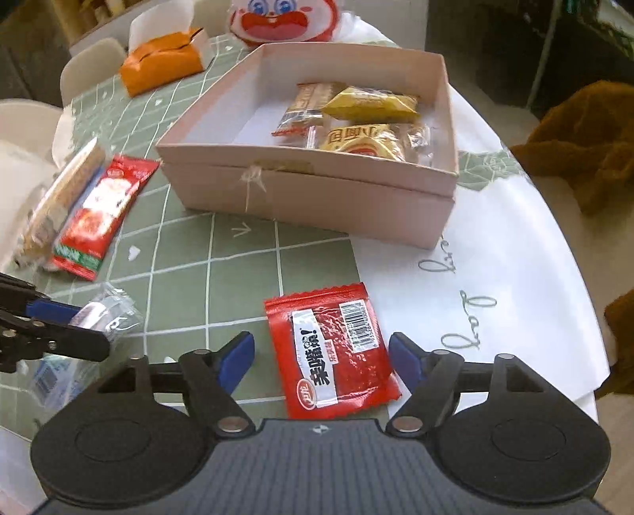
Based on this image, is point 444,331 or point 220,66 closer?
point 444,331

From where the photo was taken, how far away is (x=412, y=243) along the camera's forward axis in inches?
7.46

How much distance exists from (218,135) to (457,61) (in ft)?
9.284

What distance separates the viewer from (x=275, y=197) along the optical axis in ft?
0.618

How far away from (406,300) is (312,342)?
68mm

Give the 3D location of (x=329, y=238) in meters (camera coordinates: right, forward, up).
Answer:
(0.006, 0.201, 0.019)

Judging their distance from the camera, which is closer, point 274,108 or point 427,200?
point 427,200

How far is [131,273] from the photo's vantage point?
7.99 inches

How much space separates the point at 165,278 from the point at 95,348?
3.15 inches

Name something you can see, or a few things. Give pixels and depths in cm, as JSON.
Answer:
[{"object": "rectangular pink cardboard box", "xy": [309, 197], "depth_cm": 18.0}, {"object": "flat glossy red sachet", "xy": [331, 350], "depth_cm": 13.9}]

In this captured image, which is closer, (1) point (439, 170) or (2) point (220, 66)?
(1) point (439, 170)

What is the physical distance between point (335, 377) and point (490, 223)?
0.160m

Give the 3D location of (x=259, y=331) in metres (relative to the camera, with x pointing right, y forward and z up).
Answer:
(-0.037, 0.172, -0.039)

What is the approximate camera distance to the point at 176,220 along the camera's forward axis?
0.737 feet

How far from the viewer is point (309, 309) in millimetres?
149

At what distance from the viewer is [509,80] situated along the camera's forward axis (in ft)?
4.909

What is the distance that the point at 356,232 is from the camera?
198 mm

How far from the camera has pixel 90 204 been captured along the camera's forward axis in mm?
227
